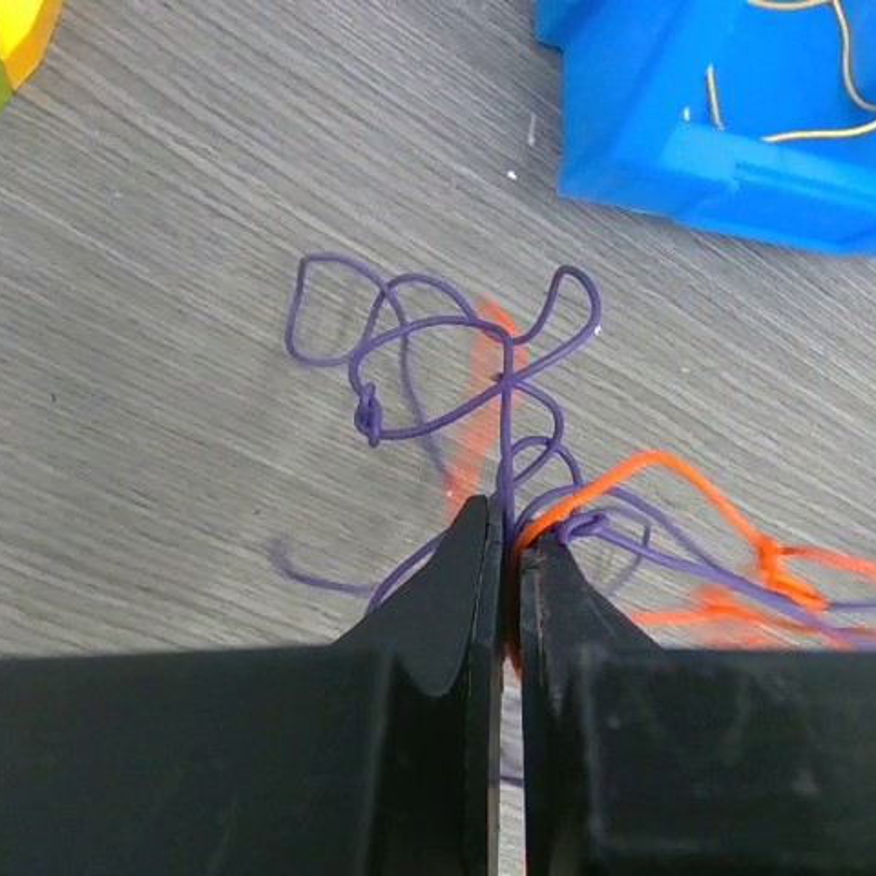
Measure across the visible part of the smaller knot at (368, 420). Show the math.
Real span ≈ 1.7 cm
Edges: (368, 384), (368, 444)
Span in the image = 444 - 384 = 60 px
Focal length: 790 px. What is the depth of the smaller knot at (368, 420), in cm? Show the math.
Depth = focal length * real span / span in the image = 790 * 1.7 / 60 = 22.4 cm
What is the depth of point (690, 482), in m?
0.27
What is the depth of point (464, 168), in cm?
24.1
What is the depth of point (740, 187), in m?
0.22
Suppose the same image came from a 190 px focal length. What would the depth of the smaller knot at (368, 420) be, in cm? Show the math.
Depth = focal length * real span / span in the image = 190 * 1.7 / 60 = 5.4 cm
